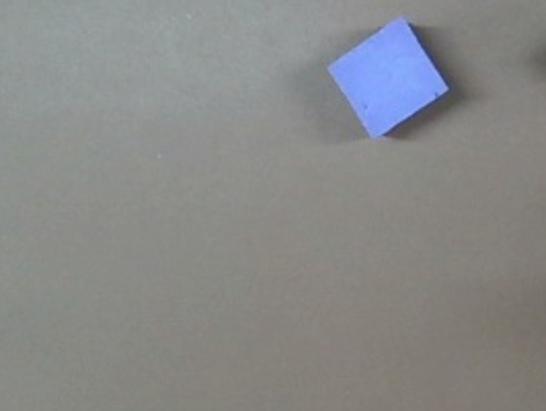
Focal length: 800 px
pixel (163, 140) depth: 62.9 centimetres.
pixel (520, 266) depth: 58.6 centimetres.
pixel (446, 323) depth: 60.4 centimetres.
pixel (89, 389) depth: 67.0 centimetres.
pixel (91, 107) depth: 63.6 centimetres.
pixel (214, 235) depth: 63.1 centimetres.
